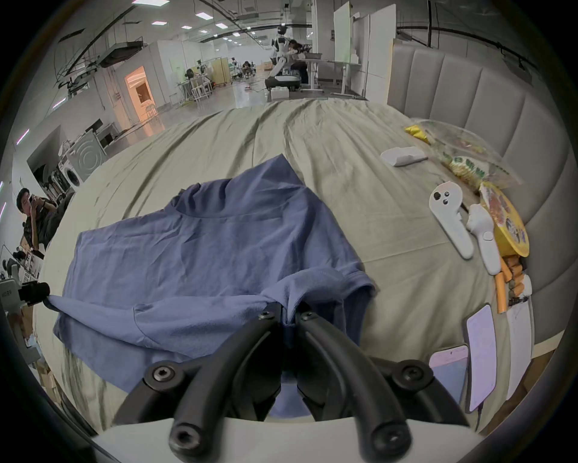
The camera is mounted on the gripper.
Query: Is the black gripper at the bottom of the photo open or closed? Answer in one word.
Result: Closed
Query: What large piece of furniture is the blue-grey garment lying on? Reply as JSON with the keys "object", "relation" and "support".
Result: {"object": "blue-grey garment", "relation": "on", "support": "bed"}
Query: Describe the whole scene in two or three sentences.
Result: A blue-grey garment is spread over a bed with a pale cover, with black robot gripper parts at the bottom of the view. Along the right side, by a padded grey panel, are white handheld items, purple phone-like objects and some packaging. Behind the bed is a large, brightly lit indoor space with equipment and a person sitting in the distance.
Query: If I'm looking through this camera, how far away is the spot located at (202, 251) in mm?
Result: 182mm
Query: Say the depth of point (433, 181). Measure in mm.
Result: 222mm
Query: From point (355, 232), how far is point (268, 155) in mm?
Result: 185mm
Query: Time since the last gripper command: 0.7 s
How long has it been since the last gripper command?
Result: 0.7 s
